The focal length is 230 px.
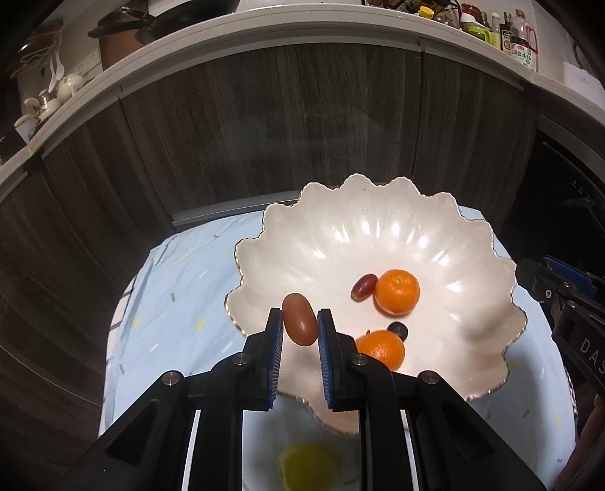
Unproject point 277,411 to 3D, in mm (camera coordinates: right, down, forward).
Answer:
(-20, 136, 172)

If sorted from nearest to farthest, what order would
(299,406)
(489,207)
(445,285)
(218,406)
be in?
1. (218,406)
2. (299,406)
3. (445,285)
4. (489,207)

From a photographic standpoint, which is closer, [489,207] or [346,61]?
[346,61]

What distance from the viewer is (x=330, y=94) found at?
344mm

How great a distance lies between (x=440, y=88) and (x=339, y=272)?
1.448 feet

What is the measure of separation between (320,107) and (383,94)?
0.421ft

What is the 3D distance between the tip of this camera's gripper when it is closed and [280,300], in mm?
100

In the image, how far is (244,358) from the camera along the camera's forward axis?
0.242ft

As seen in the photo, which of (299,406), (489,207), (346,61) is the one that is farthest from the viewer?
(489,207)

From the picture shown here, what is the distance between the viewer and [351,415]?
126 mm

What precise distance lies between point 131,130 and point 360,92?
45.9 centimetres

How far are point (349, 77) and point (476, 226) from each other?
328 mm

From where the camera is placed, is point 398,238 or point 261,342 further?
point 398,238

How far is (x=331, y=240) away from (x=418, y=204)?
125 mm

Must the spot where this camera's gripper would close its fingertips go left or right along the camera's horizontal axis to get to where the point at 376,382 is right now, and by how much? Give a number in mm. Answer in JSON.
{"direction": "right", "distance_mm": 24}

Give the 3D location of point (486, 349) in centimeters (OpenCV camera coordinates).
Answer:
(16.7, 8.3, 14.6)

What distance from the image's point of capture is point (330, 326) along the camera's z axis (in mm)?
97

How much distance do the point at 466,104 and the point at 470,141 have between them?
10.1 centimetres

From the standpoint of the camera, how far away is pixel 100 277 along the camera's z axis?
0.582 metres

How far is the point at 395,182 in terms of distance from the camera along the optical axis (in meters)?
0.275

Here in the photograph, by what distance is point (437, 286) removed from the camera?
236 millimetres

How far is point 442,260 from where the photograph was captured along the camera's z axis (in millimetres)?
247

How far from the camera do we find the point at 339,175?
0.474 meters

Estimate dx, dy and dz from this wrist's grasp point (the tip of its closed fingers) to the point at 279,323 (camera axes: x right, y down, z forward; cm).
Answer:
(-0.9, -0.3, -2.5)

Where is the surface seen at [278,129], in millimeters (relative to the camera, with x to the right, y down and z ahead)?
(-40, -240, 390)

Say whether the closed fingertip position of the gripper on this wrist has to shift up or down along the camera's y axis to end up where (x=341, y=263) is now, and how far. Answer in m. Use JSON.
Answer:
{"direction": "up", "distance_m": 0.027}
